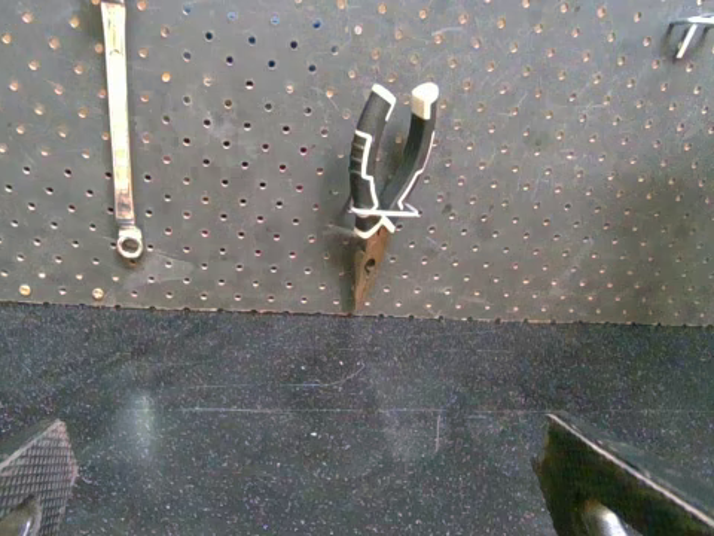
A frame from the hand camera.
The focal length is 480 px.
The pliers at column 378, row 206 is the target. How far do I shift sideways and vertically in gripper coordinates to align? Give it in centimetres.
4.2 centimetres to the right, 3.4 centimetres down
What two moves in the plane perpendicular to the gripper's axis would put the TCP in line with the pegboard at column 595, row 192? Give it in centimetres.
21.3 centimetres to the right, 3.7 centimetres down
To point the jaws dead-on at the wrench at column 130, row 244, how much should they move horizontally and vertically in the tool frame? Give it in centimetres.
13.6 centimetres to the left, 6.8 centimetres down
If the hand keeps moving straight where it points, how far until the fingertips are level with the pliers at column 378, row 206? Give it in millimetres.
244 millimetres
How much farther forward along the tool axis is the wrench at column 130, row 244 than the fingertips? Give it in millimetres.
245 millimetres
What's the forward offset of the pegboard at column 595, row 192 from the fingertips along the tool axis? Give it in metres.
0.298 metres
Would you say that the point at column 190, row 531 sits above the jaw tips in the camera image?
no
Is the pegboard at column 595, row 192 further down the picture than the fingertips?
no
